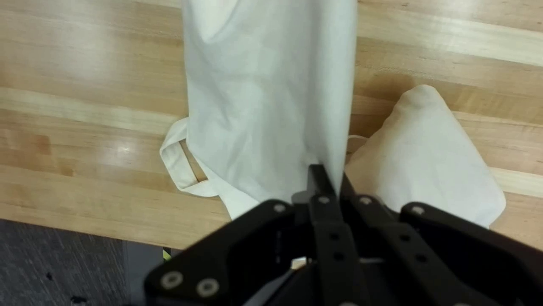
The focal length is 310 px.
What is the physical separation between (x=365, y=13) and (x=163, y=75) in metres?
0.197

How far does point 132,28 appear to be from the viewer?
0.952 feet

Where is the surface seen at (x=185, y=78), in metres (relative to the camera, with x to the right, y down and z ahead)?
(-0.087, -0.074, 0.310)

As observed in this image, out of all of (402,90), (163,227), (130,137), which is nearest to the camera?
(402,90)

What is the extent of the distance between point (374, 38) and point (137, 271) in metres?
2.177

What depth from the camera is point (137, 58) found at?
304mm

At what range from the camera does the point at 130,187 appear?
38.3cm

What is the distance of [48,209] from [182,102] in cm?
25.5

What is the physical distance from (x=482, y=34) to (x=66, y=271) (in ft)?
8.385

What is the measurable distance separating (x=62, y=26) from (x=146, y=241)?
0.275 m

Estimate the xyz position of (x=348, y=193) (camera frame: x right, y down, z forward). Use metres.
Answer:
(0.034, 0.018, 0.137)

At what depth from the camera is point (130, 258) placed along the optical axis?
197.1cm

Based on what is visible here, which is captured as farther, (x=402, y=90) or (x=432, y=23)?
(x=402, y=90)

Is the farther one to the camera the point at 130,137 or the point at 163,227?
the point at 163,227

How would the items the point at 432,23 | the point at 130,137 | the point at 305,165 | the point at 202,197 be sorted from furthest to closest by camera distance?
the point at 202,197
the point at 130,137
the point at 432,23
the point at 305,165

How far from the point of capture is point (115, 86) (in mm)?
320

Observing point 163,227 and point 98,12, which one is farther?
point 163,227

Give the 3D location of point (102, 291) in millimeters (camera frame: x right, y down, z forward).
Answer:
(-1171, 956, 2152)

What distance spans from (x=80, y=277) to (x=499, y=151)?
8.185 feet

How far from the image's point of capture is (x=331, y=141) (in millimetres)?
159

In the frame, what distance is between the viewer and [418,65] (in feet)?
0.937

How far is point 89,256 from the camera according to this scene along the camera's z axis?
1997 mm

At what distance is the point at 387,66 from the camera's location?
0.288 m
